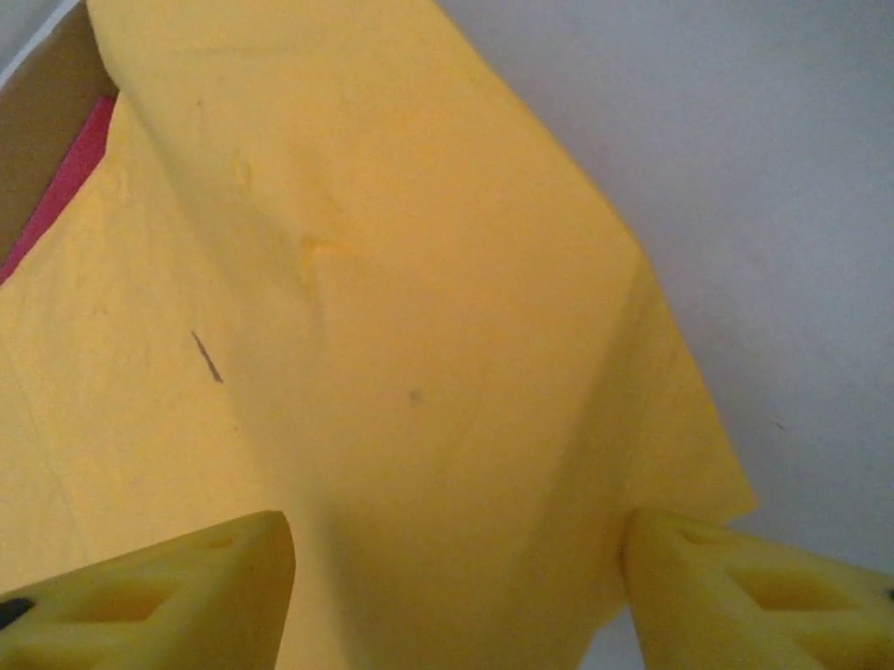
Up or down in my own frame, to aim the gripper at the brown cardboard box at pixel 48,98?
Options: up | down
up
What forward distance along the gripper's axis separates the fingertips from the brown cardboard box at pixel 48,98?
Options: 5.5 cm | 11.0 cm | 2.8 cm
11.0 cm
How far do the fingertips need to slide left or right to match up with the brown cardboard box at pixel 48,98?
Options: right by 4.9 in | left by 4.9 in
left by 4.9 in
